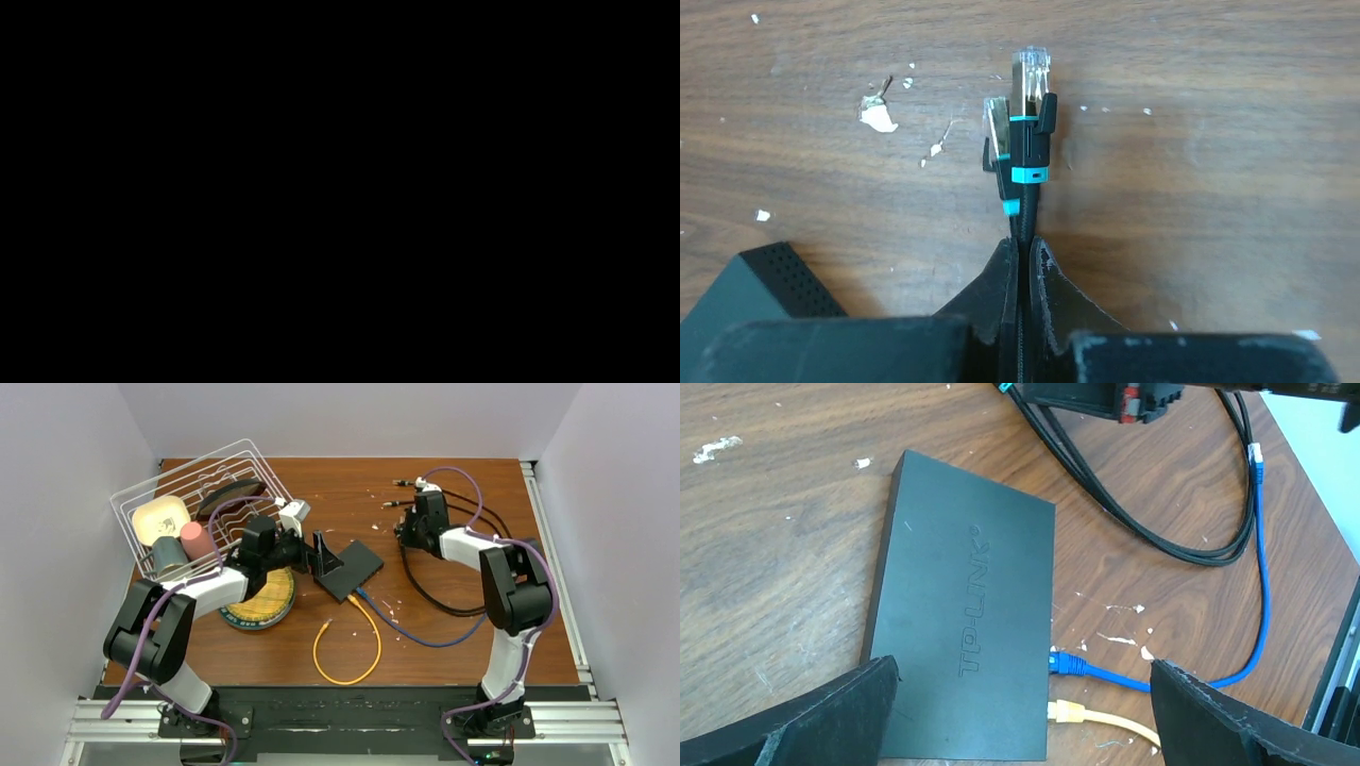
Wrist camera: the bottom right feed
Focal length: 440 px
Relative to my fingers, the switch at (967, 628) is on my left.
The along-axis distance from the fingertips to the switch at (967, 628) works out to 6.1 cm.
